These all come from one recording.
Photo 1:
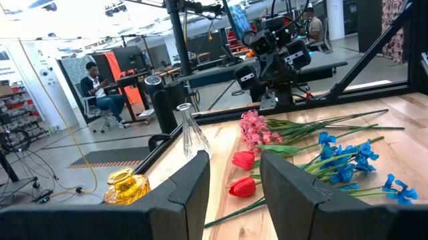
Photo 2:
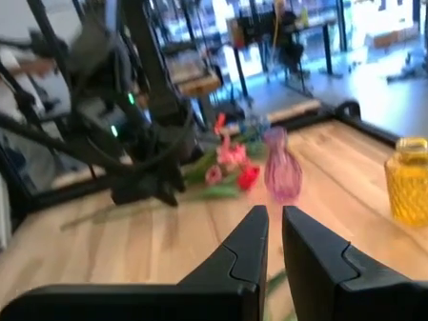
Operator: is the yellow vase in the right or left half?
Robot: Right.
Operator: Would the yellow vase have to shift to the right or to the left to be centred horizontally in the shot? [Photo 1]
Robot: Right.
